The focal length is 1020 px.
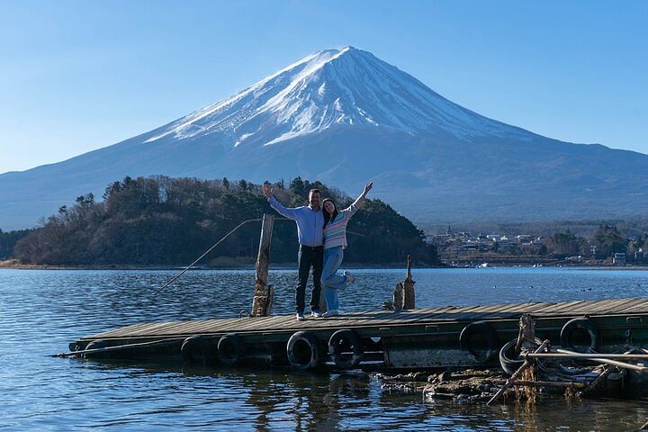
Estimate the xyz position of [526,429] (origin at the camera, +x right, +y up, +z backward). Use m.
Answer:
(2.28, -2.40, -11.48)

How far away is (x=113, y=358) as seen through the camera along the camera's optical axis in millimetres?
17609

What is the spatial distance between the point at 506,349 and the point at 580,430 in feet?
7.02

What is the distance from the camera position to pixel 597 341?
13203mm

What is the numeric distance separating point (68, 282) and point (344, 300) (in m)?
32.0

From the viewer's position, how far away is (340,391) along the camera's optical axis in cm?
1426

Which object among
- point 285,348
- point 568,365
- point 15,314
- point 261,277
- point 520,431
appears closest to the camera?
point 520,431

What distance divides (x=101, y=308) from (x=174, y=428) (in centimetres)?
2201

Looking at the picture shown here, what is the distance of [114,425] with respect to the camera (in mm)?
12125

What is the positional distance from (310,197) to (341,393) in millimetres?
3255

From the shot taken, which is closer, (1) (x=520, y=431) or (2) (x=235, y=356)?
(1) (x=520, y=431)

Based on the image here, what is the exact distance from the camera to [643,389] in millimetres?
12844

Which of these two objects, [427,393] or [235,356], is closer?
[427,393]

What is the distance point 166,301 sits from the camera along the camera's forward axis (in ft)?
120

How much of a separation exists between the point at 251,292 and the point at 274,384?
98.7ft

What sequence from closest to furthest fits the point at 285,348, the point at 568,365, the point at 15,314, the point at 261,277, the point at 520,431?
the point at 520,431 → the point at 568,365 → the point at 285,348 → the point at 261,277 → the point at 15,314

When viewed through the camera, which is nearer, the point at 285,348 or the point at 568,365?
the point at 568,365

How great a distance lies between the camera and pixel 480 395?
1312 cm

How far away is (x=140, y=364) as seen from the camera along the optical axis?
17.0 meters

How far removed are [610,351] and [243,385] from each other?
516 cm

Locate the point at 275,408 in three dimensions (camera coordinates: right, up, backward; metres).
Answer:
(-0.62, -2.46, -13.10)

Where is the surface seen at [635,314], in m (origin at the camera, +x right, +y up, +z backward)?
(3.98, -1.26, -13.06)

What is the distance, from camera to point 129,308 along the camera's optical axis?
32.8 m
